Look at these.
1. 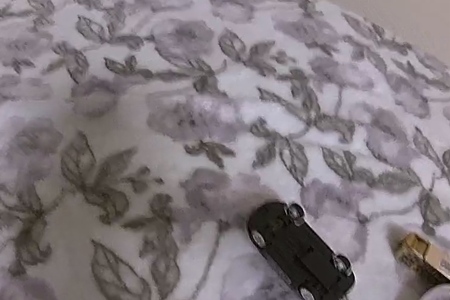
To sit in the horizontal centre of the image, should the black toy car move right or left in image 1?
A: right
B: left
B
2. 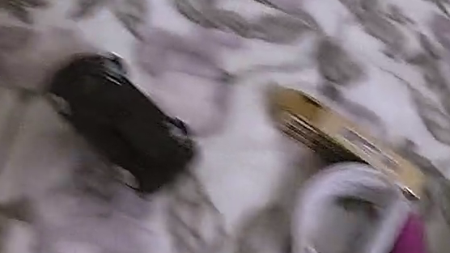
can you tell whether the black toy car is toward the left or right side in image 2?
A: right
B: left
B
